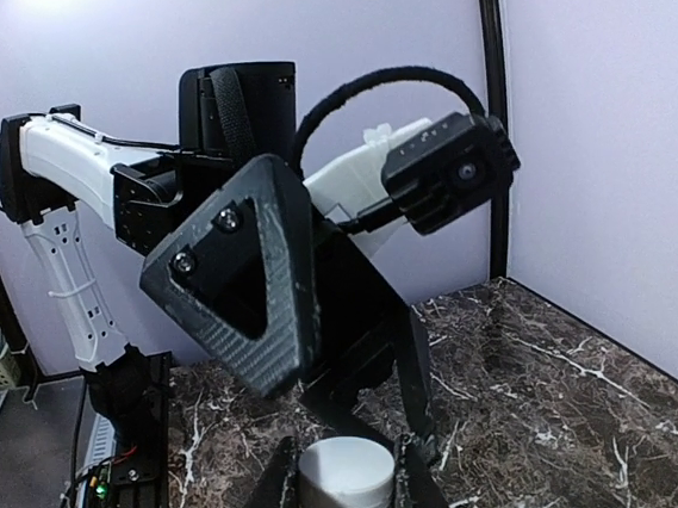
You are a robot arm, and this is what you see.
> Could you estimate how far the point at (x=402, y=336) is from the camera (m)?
About 0.166 m.
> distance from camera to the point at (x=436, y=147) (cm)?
About 14.7 cm.
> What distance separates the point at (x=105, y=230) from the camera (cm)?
About 61.2 cm.
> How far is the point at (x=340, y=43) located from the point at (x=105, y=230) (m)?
About 0.508 m.
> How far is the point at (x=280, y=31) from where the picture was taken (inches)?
About 23.3 in.
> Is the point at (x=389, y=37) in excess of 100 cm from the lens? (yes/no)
No.
